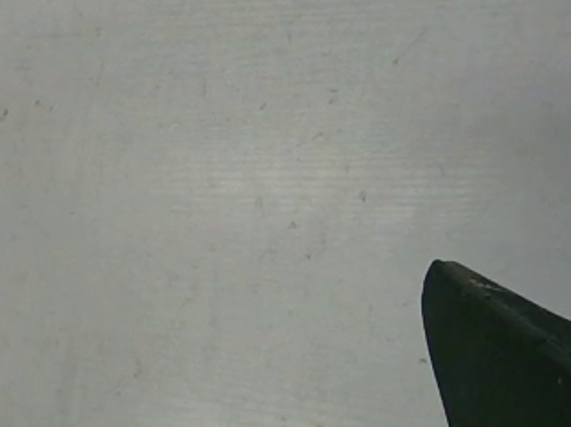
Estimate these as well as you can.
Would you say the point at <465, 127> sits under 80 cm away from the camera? yes
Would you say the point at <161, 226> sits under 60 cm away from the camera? yes
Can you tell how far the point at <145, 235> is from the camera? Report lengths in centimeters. 38.2
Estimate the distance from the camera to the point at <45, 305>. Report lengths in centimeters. 39.6
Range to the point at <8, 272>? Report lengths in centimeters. 40.6
